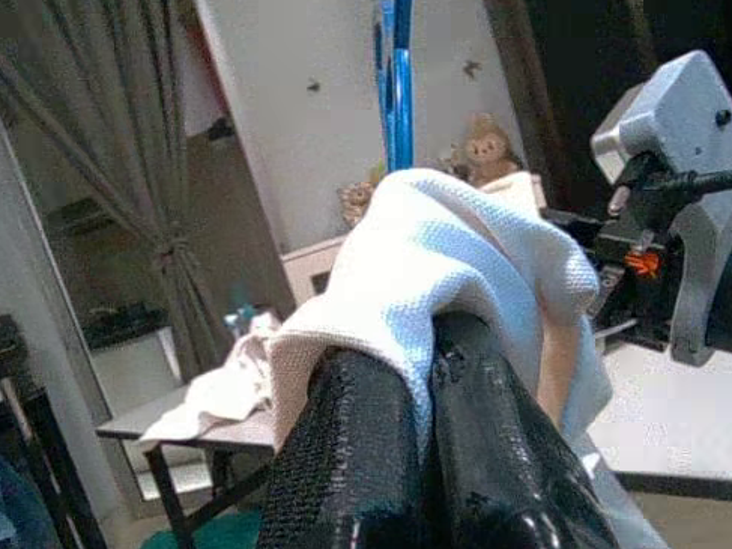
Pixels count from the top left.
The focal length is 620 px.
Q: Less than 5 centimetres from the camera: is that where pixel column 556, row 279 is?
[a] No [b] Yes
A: [a]
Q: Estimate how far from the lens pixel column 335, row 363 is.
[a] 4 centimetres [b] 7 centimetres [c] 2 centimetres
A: [b]
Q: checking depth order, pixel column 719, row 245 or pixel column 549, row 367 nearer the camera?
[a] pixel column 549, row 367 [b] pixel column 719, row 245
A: [a]
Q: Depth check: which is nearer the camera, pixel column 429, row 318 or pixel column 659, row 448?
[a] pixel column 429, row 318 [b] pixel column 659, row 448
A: [a]
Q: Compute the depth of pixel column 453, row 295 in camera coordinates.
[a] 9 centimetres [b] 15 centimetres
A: [a]
